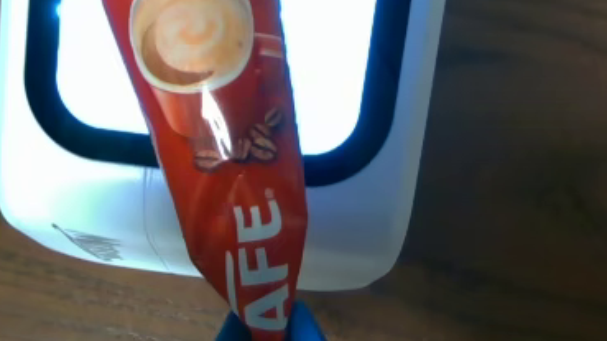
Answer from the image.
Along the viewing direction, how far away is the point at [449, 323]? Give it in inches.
6.7 inches
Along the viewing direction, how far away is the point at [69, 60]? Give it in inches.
4.0 inches
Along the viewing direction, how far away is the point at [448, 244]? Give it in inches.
6.8 inches
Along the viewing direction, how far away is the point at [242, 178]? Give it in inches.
2.9 inches
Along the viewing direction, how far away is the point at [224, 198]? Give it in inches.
2.9 inches
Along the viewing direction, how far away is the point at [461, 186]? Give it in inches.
7.0 inches
